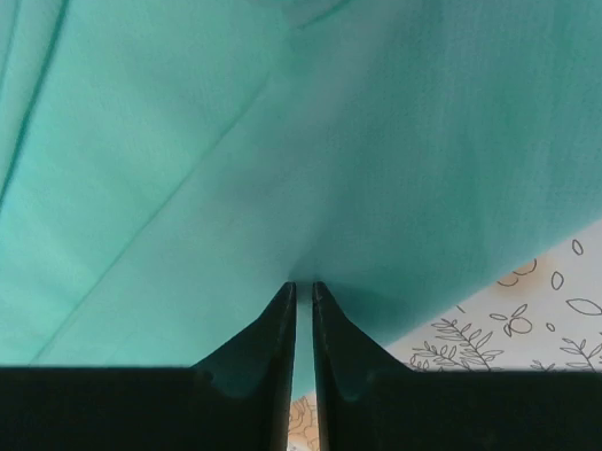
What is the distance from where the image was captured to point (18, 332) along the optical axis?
0.661 ft

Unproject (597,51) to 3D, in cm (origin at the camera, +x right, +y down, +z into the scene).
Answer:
(6.4, -3.7, 9.6)

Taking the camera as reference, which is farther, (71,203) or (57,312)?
(57,312)

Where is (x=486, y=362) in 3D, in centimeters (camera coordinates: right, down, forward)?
(6.3, 4.6, 15.0)

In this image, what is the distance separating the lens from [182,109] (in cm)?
12.7

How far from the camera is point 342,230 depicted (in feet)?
0.438

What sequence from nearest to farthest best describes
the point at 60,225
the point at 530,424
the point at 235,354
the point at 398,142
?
the point at 530,424 → the point at 235,354 → the point at 398,142 → the point at 60,225

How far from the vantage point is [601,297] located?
0.127 metres

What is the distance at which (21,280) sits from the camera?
0.595 feet

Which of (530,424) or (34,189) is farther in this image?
(34,189)

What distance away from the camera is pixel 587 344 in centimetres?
13.7

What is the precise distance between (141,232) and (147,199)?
1.4 centimetres

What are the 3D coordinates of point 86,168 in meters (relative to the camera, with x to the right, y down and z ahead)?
(-0.069, -0.018, 0.145)

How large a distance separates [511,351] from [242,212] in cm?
9.8

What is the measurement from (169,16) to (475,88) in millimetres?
78

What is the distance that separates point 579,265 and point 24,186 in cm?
17.7

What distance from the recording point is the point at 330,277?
144 millimetres

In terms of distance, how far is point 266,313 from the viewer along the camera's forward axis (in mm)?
115

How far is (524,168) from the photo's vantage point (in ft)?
0.368

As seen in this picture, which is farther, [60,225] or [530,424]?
[60,225]

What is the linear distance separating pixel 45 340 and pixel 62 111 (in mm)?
114

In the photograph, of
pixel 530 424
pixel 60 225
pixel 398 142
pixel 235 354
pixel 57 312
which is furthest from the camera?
pixel 57 312

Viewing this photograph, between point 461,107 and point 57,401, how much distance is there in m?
0.103
